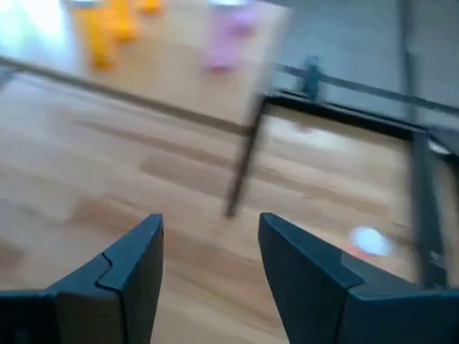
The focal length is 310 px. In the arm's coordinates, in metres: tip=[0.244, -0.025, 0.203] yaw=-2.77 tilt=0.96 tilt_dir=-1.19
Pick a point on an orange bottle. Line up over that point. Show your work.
Orange bottle: pixel (92, 28)
Going straight down, the gripper lands at: (200, 324)
Error right in the image ≈ -0.087 m
Error up in the image ≈ 0.189 m
Image right, in the arm's axes = (cos(yaw), sin(yaw)) = (cos(-2.77), sin(-2.77)) = (-0.932, -0.363)
Image up, in the arm's axes = (-sin(yaw), cos(yaw)) = (0.363, -0.932)
Move = error right × image right + error up × image up = -0.087 × (-0.932, -0.363) + 0.189 × (0.363, -0.932) = (0.150, -0.145) m
Goal = tip + move = (0.244, -0.025) + (0.150, -0.145) = (0.394, -0.170) m
Length of the move = √(0.150² + (-0.145)²) = 0.209 m
Lined up already (within 0.02 m)? 0.209 ≥ 0.02, so no
